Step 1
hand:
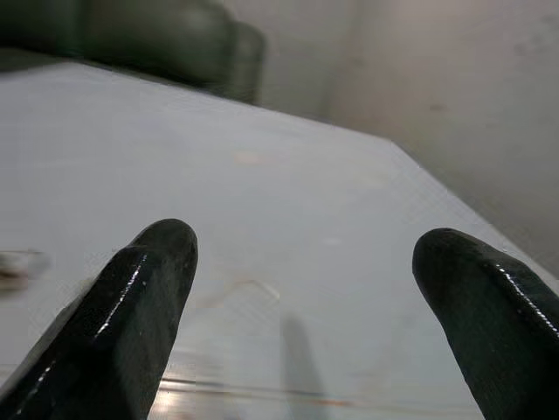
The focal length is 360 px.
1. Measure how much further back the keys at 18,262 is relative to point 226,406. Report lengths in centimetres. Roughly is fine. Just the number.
3
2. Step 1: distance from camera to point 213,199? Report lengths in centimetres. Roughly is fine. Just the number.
33
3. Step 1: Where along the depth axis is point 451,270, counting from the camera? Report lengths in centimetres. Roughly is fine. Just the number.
9
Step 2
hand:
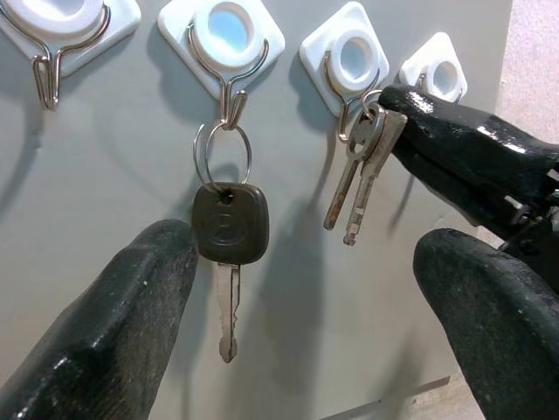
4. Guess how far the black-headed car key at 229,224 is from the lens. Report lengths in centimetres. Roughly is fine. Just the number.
14
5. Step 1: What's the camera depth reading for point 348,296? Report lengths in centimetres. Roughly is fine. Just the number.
26
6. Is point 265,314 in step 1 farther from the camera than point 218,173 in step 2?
Yes.
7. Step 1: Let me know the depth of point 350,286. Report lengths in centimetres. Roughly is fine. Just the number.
27
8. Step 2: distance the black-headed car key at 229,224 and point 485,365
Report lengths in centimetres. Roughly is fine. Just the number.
10
